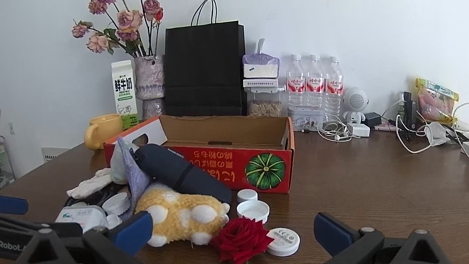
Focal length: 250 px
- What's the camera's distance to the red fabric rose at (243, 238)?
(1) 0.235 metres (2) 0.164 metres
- (1)
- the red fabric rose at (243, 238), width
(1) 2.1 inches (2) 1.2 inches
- (1)
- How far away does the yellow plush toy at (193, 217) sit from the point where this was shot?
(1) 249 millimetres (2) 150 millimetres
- (1)
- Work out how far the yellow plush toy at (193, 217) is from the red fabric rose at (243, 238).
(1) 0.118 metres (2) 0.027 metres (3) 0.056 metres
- (3)
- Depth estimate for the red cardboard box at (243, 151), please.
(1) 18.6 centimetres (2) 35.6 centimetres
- (2)
